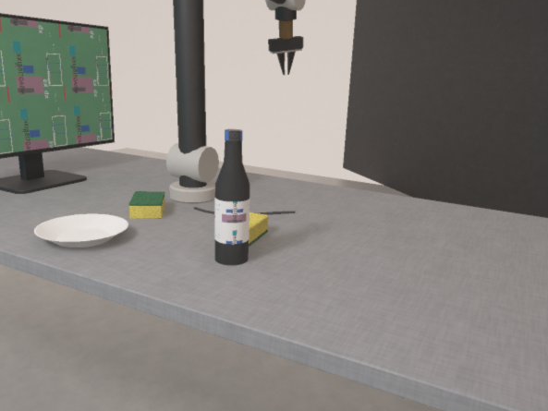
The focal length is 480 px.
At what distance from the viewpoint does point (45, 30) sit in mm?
1289

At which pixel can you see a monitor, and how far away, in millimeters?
[44, 95], 1317 millimeters

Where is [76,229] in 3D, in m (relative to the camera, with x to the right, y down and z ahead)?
(-0.398, 0.048, 0.971)

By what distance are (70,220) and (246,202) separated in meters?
0.404

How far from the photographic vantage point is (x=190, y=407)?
1.719 metres

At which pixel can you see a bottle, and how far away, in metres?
(232, 204), 0.805 metres

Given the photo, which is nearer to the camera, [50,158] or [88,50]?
[88,50]

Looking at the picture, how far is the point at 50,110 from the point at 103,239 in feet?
2.087

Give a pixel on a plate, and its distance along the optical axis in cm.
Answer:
(81,229), 97.3 cm

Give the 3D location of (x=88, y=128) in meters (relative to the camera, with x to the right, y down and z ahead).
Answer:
(-0.561, -0.231, 1.460)

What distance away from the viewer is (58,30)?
1.322 metres

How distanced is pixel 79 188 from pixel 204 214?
410mm

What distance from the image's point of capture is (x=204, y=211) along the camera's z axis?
1132 mm

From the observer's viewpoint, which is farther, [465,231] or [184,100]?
[184,100]

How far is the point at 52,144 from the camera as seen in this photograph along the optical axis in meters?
1.361

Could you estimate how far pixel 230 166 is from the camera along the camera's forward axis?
0.800 metres

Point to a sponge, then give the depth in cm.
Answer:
(147, 205), 106.0 cm

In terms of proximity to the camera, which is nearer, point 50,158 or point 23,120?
point 23,120

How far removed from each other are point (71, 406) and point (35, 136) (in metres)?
0.985

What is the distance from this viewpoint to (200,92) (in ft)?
3.799

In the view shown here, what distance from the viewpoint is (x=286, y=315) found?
67.3cm
